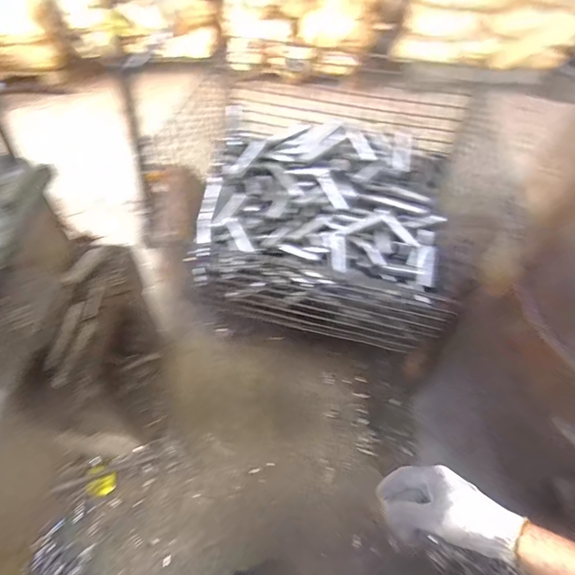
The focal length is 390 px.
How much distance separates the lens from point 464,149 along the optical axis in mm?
1570

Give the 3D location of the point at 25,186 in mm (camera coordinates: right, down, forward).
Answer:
(-601, -231, 835)

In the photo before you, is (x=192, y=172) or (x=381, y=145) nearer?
(x=192, y=172)

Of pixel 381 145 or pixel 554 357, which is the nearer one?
pixel 554 357

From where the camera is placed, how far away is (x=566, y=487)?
869 millimetres

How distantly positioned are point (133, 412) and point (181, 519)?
380 millimetres

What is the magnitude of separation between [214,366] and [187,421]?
9.33 inches

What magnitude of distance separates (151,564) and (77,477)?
0.365 meters

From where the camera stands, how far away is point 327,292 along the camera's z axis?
1.372 meters

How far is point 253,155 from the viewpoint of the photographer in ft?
5.344

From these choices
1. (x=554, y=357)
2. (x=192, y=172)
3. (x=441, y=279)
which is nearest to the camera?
(x=554, y=357)

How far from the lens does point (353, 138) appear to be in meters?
1.587

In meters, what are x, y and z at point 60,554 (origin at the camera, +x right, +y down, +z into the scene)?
(-0.690, 0.812, 1.111)

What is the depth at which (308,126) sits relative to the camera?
1615mm

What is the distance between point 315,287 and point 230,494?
752mm

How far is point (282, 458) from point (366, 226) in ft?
3.047

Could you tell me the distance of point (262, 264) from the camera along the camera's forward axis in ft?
4.528

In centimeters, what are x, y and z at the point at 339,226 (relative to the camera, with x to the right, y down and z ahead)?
(20.5, -24.9, 159.7)

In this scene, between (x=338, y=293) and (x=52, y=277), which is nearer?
(x=52, y=277)

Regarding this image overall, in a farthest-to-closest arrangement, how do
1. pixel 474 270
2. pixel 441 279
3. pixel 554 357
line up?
pixel 441 279, pixel 474 270, pixel 554 357

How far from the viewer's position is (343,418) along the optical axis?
4.762ft

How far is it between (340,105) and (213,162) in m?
0.548

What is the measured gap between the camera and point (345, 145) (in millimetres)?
1611
